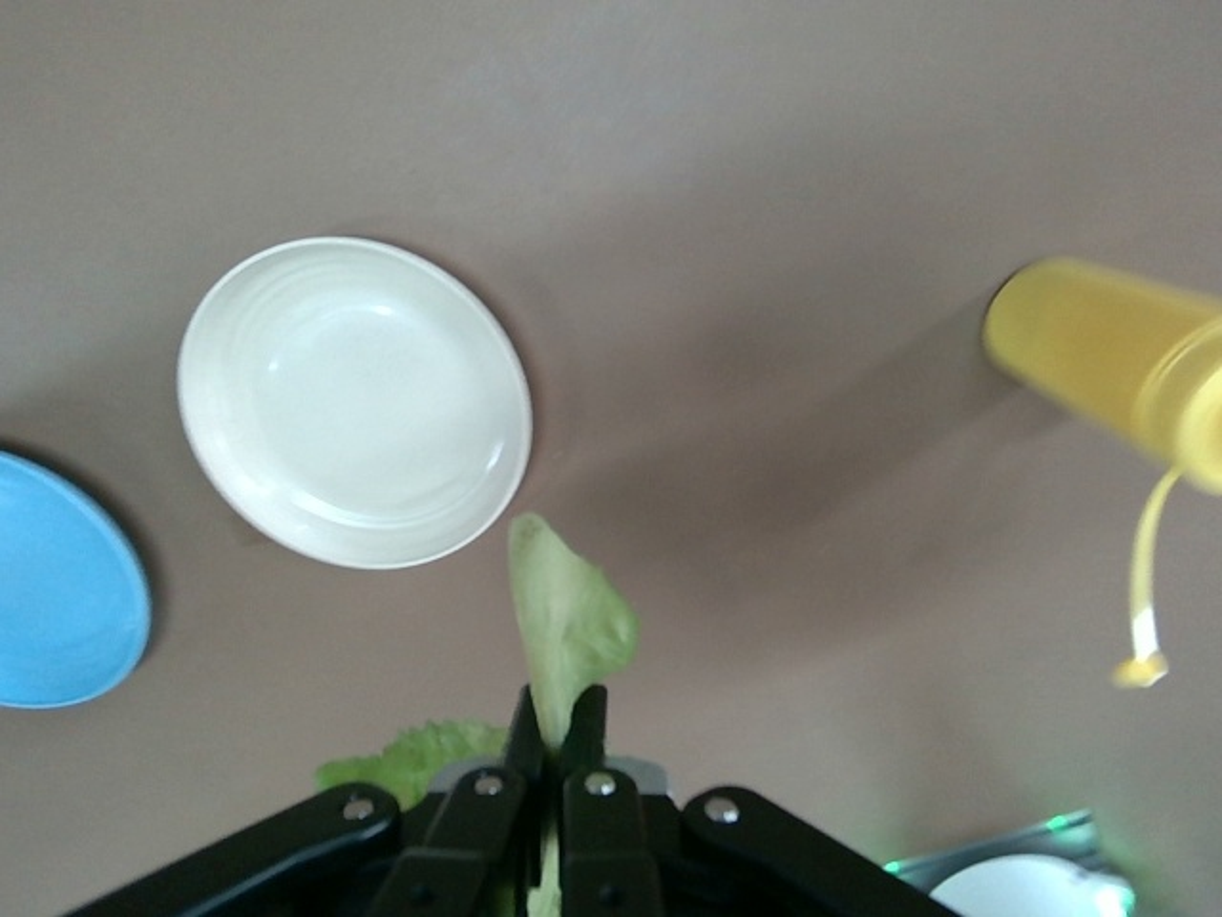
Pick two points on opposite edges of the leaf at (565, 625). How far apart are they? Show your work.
True size ≈ 2.6 cm
Endpoints: (519, 635), (633, 611)
Size in pixels = √((633 − 519)² + (635 − 611)²) = 116 px
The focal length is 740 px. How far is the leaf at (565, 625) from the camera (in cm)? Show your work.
Depth = focal length × true size ÷ size in pixels = 740 × 2.6 ÷ 116 = 16.6 cm
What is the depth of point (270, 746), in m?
0.550
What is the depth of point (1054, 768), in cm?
55.2
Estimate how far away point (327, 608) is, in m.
0.500
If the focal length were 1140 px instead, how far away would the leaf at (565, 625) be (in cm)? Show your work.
Depth = focal length × true size ÷ size in pixels = 1140 × 2.6 ÷ 116 = 25.6 cm
